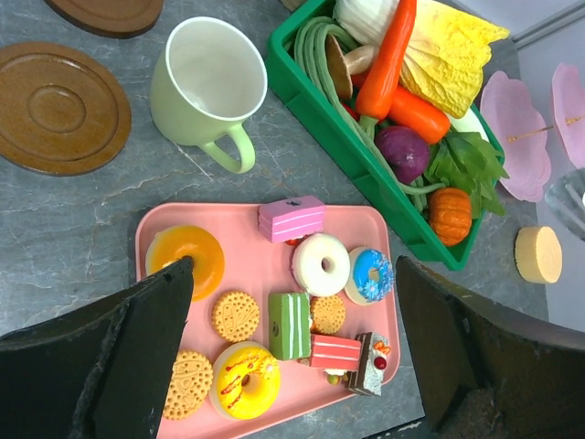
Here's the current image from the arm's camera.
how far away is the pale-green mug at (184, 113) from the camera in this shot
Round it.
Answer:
27 centimetres
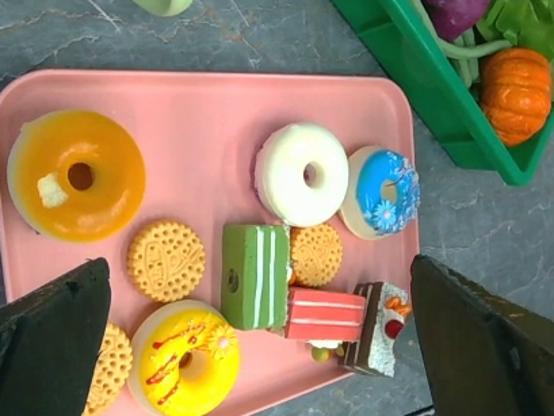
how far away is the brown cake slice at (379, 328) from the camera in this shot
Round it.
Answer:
38 centimetres
